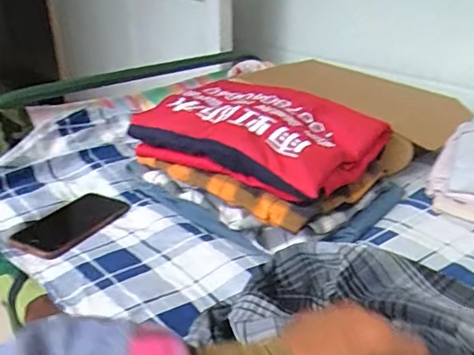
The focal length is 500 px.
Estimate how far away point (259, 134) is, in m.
0.730
